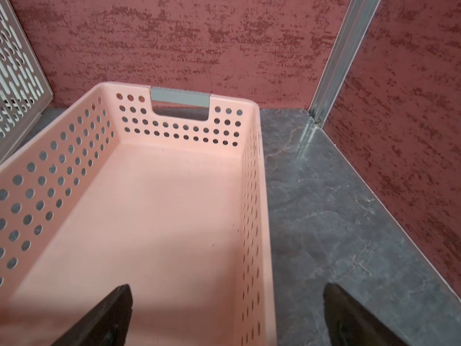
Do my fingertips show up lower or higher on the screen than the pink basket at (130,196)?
lower
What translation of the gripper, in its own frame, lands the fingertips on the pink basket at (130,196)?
left by 0.115 metres, then down by 0.040 metres, then forward by 0.153 metres
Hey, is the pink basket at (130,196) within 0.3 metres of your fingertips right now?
yep
